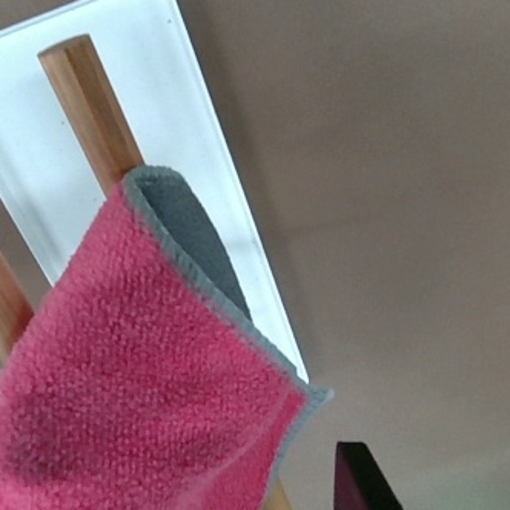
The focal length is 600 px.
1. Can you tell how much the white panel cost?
No, I can't tell its price from a photo.
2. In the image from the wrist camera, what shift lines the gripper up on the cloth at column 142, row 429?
left by 0.5 centimeters, up by 1.1 centimeters
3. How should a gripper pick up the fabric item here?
Pinch a loose fold or corner of it and lift gently so it doesn't drag the rod along.
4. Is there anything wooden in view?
Yes, there are wooden rods in view.
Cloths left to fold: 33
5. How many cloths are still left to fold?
There are 33 cloths left to fold.
